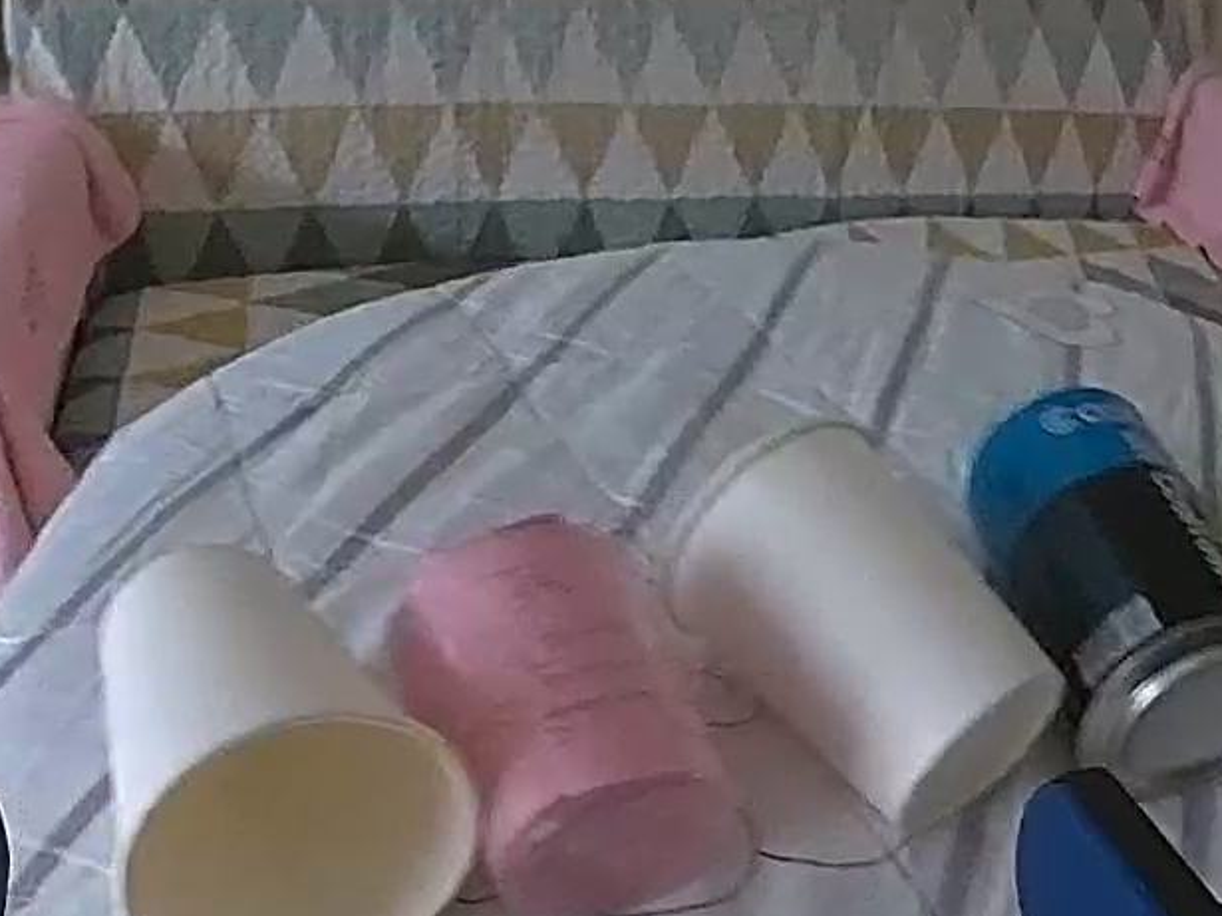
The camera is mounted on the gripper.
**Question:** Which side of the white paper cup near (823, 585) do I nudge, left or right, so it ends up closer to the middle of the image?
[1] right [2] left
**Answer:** [1] right

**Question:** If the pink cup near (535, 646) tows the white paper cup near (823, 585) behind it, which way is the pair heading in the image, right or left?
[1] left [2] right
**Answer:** [1] left

